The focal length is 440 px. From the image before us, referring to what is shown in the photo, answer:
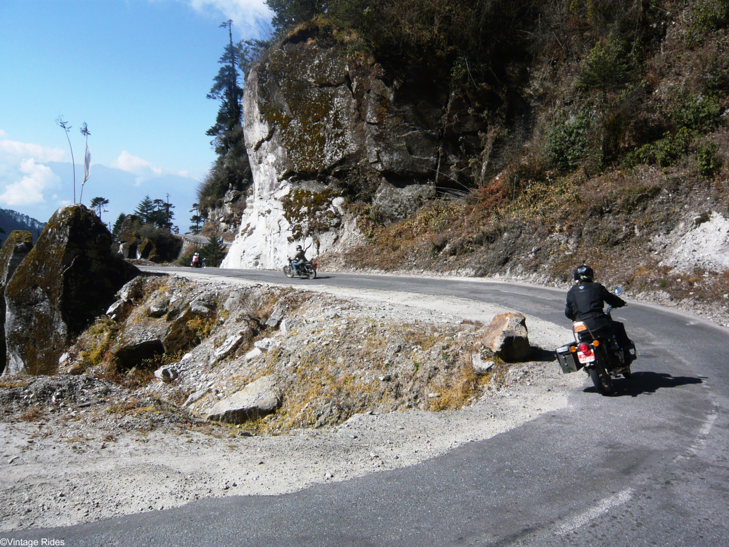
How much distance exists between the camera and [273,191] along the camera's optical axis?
100ft

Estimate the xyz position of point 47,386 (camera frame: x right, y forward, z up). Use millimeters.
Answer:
(-4805, 6668, -1714)

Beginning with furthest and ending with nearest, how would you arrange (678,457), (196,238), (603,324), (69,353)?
(196,238), (69,353), (603,324), (678,457)

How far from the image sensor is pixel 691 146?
15172 millimetres

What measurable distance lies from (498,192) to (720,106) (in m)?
8.66

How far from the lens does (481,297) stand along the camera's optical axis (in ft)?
40.9

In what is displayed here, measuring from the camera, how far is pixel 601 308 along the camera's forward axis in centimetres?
578

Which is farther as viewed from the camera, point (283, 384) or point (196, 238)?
point (196, 238)

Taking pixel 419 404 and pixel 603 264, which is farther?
pixel 603 264

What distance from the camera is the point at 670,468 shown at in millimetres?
3613

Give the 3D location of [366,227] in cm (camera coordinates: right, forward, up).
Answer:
(13, 2633, 277)

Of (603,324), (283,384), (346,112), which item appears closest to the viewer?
(603,324)

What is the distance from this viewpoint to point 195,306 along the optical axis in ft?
41.1

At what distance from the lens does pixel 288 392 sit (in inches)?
283

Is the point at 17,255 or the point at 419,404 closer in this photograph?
the point at 419,404

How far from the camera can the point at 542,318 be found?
998 cm

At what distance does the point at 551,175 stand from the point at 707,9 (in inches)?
328

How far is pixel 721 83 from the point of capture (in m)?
15.9

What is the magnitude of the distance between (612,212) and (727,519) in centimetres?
1469

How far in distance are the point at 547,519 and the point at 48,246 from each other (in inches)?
709

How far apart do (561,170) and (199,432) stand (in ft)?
62.1

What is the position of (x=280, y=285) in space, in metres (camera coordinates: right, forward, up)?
(-2.82, 14.76, -0.39)

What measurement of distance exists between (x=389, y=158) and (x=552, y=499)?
24674 millimetres
